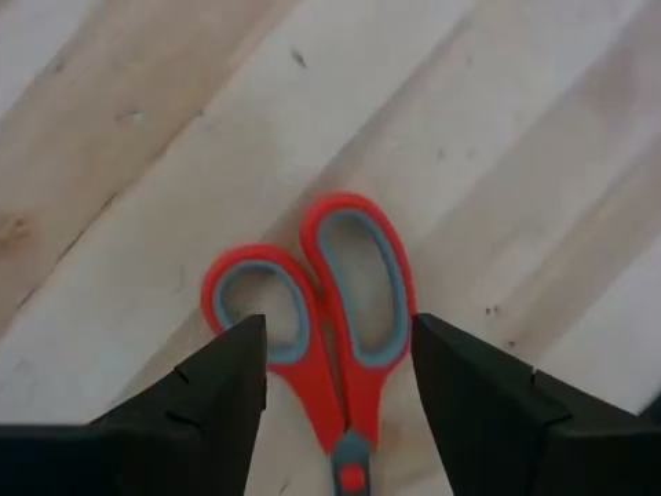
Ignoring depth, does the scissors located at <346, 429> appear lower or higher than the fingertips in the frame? lower
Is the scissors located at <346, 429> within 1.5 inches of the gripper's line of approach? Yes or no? no
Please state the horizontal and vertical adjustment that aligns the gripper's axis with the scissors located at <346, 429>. right: 0.3 inches / down: 2.9 inches
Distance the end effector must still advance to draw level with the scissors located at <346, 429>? approximately 1.9 inches
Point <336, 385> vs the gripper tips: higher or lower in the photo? lower
